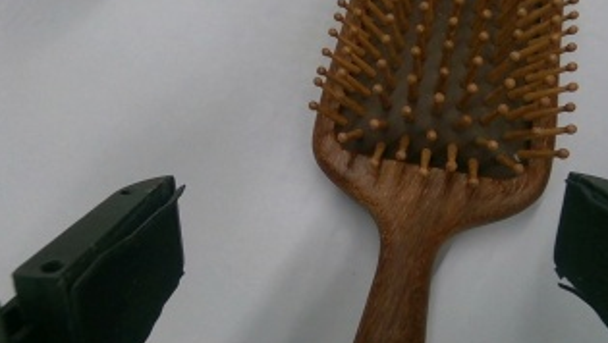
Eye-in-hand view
From this vantage point, how far off is the point at 458,85?
A: 41.2 cm
B: 23.9 cm
C: 13.8 cm
D: 8.0 cm
Answer: C
From this vantage point, how far off is the hairbrush at 441,81?
A: 8.8 cm
B: 13.5 cm
Answer: B
From this vantage point, how far off is the point at 16,212?
A: 37.7 cm
B: 17.4 cm
Answer: B
From this vantage point, how far off is the point at 109,85?
A: 36.0 cm
B: 10.2 cm
C: 19.2 cm
Answer: C
From this vantage point, how far off is the point at 508,47?
A: 7.1 cm
B: 14.0 cm
C: 1.9 cm
D: 3.6 cm
Answer: B
From this vantage point, how far off is the point at 6,108?
A: 12.1 cm
B: 19.5 cm
Answer: B
